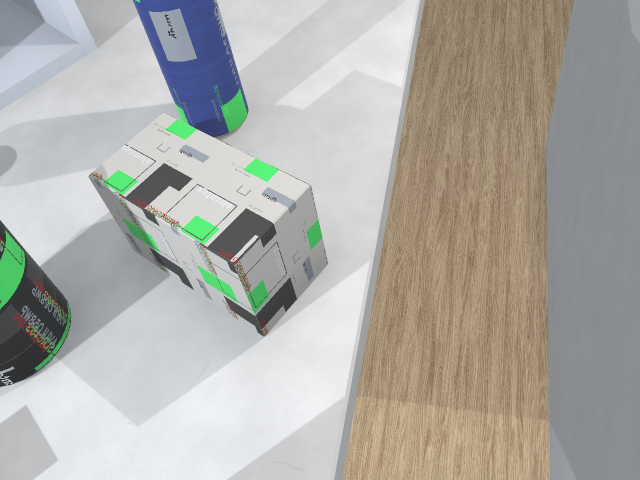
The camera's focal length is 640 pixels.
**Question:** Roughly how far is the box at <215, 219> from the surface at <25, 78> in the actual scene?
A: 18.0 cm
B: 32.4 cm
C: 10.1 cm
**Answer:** B

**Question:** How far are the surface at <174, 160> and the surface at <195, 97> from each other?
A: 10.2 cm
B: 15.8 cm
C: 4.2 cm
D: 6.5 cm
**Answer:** A

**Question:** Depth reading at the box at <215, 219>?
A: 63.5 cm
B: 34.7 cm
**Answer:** B

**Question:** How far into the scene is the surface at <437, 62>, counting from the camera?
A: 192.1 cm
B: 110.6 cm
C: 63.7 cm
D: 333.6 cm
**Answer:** A

